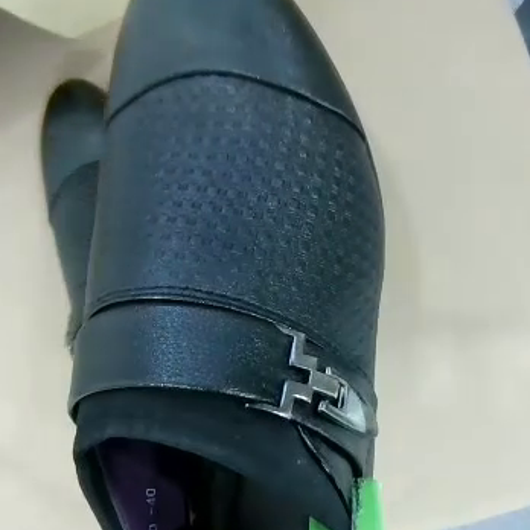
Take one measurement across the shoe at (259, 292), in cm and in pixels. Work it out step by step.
Real span ~ 7.8 cm
Edges: (89, 284), (378, 298)
Span in the image = sqrt((378 - 89)**2 + (298 - 284)**2) = 289 px
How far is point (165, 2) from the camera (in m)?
0.14
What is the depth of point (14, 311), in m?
0.37
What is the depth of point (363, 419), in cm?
13.6
